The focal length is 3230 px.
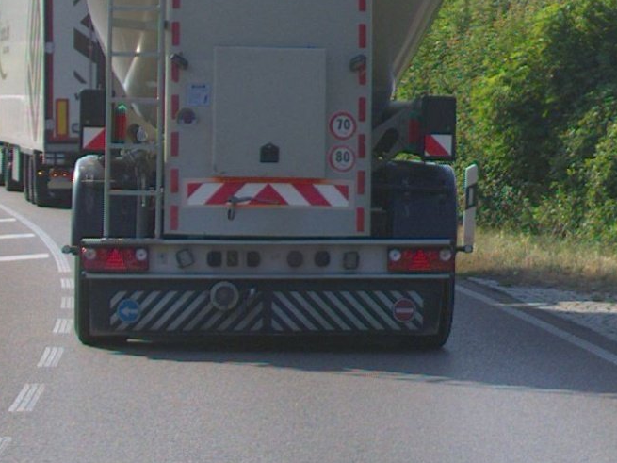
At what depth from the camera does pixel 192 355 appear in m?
20.6

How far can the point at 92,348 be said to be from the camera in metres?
21.2

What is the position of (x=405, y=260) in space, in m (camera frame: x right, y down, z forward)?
(0.62, 0.19, 20.80)

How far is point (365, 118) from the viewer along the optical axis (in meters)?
20.9

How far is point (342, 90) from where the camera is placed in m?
20.7

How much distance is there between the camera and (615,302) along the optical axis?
27.4 metres

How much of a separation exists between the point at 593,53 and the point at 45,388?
2424 cm

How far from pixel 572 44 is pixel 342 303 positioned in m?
21.4

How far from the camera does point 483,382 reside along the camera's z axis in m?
19.0

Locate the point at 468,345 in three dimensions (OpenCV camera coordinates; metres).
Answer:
(1.06, 0.75, 21.37)

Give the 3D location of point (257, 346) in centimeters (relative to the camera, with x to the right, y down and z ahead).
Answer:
(-34, 76, 2155)

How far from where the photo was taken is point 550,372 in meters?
20.0

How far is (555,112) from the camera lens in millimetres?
41955

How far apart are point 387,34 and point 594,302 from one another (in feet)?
22.5

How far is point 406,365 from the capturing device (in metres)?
20.2
